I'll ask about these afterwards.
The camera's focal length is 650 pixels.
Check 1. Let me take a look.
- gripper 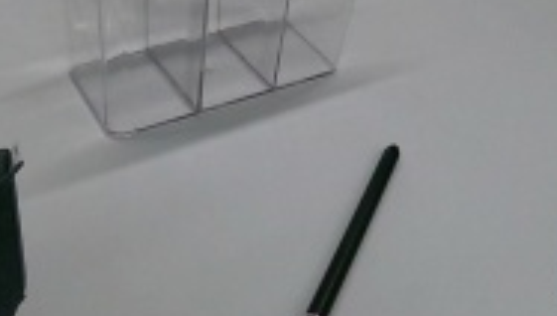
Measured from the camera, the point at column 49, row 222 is 24.3 cm away.
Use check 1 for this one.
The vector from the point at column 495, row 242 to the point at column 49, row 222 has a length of 17.7 cm.
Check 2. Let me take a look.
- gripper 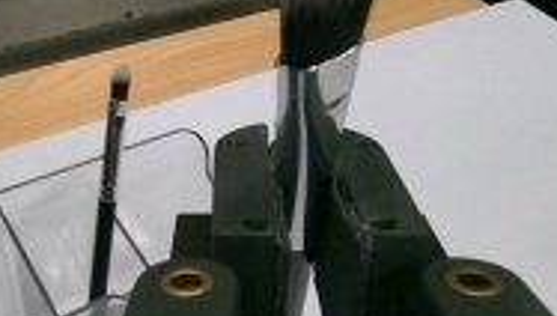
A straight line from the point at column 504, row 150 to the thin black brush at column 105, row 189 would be 31.1 cm long.
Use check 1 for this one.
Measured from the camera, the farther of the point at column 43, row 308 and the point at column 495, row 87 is the point at column 495, row 87.
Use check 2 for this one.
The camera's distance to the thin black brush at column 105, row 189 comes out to 24.6 cm.
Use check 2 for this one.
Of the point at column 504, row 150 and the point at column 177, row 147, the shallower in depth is the point at column 177, row 147.
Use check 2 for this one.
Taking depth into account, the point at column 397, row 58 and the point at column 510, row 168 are 13.2 cm apart.
